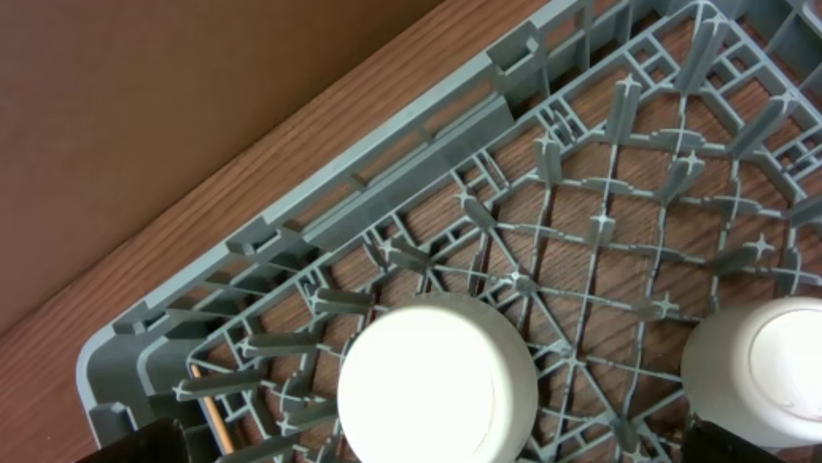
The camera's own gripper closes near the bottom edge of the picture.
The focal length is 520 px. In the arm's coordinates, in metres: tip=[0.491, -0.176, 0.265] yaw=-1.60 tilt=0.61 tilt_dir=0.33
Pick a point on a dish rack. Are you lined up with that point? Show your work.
Dish rack: at (407, 199)
Going straight down, the gripper lands at: (516, 373)
Error right in the image ≈ -0.083 m
Error up in the image ≈ 0.118 m
Image right, in the arm's axes = (cos(yaw), sin(yaw)) = (cos(-1.60), sin(-1.60)) = (-0.029, -1.000)
Image up, in the arm's axes = (-sin(yaw), cos(yaw)) = (1.000, -0.029)
Move = error right · image right + error up · image up = -0.083 · (-0.029, -1.000) + 0.118 · (1.000, -0.029) = (0.120, 0.080) m
Target = tip + move = (0.491, -0.176) + (0.120, 0.080) = (0.611, -0.096) m
Length of the move = √(0.120² + 0.080²) = 0.144 m
Lined up (within 0.02 m)? 0.144 ≥ 0.02, so no
